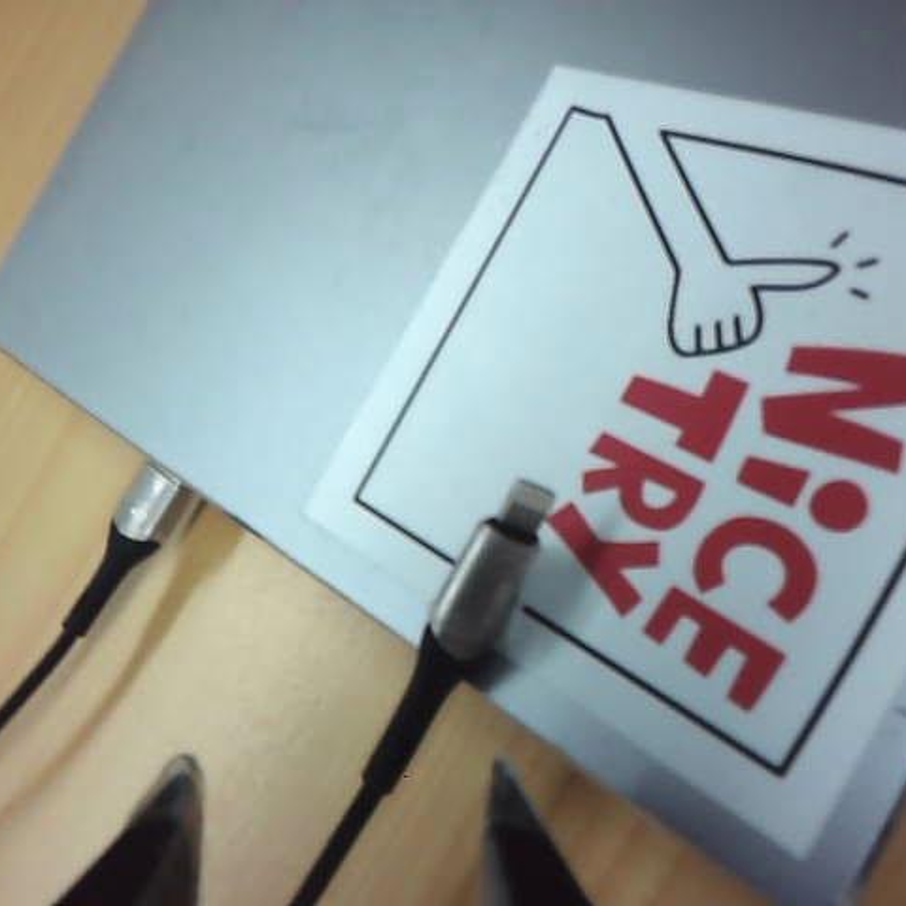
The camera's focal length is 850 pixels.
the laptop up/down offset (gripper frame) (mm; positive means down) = -33
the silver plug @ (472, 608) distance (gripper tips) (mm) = 33
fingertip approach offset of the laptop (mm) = 92
